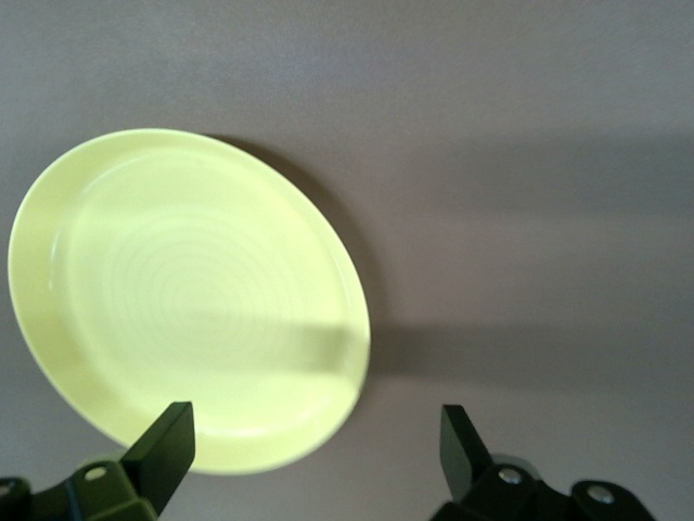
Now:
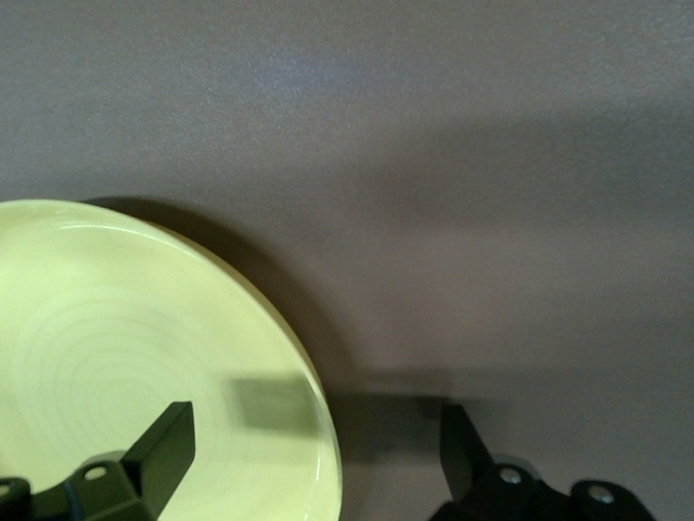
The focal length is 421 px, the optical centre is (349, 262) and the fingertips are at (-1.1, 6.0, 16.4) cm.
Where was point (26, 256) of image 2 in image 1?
[131, 175]
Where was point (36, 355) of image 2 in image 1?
[126, 253]
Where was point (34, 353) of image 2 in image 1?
[125, 252]
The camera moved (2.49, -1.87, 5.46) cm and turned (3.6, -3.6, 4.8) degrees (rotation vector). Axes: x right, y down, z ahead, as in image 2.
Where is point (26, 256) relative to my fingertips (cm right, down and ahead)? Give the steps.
Match in image 1: (131, 175)
Lens distortion: small
With the camera's turn undone = (131, 175) rotated by (-3.6, 3.6, -4.8) degrees = (160, 221)
Disparity in x = 160 − 26 = 134 px
Pixels from centre = 160 − 349 = -189 px
Depth = (focal length × move right − pixels from centre × move ahead) / disparity = (421 × 2.49 − (-189) × 5.46) / 134 = (1048.29 − (-1031.94)) / 134 = 2080.23 / 134 = 15.5 cm
Right of the camera ≈ -12.1 cm
Down from the camera ≈ -0.2 cm
From the fingertips = (right, down, depth) − fingertips = (-12.1, -0.2, 15.5) − (-1.1, 6.0, 16.4) = (-11.0, -6.2, -0.9) cm
Would closing now pinch that exact spot? no
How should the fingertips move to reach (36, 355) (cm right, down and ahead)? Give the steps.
Match in image 1: (126, 253)
Lens distortion: small
With the camera's turn undone = (126, 253) rotated by (-3.6, 3.6, -4.8) degrees = (160, 296)
Disparity in x = 160 − 36 = 124 px
Pixels from centre = 160 − 349 = -189 px
Depth = (focal length × move right − pixels from centre × move ahead) / disparity = (421 × 2.49 − (-189) × 5.46) / 124 = (1048.29 − (-1031.94)) / 124 = 2080.23 / 124 = 16.8 cm
Right of the camera ≈ -12.7 cm
Down from the camera ≈ 3.8 cm
From the fingertips = (right, down, depth) − fingertips = (-12.7, 3.8, 16.8) − (-1.1, 6.0, 16.4) = (-11.6, -2.2, 0.4) cm
Would closing now pinch that exact spot? no
